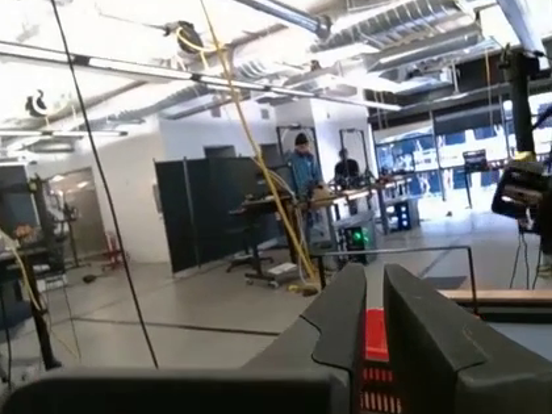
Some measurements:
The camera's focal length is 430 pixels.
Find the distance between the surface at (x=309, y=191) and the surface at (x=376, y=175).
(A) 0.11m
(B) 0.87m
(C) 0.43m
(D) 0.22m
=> (B)
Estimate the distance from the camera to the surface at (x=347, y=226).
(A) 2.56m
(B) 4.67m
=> (B)
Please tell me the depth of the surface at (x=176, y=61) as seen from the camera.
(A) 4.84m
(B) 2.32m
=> (A)
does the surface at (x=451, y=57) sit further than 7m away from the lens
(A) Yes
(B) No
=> (B)
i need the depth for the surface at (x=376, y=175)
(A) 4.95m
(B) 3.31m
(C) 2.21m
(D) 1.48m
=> (A)
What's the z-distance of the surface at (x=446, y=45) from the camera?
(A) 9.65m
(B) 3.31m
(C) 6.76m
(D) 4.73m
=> (D)
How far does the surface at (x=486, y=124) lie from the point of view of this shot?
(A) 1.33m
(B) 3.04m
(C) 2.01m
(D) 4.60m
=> (D)
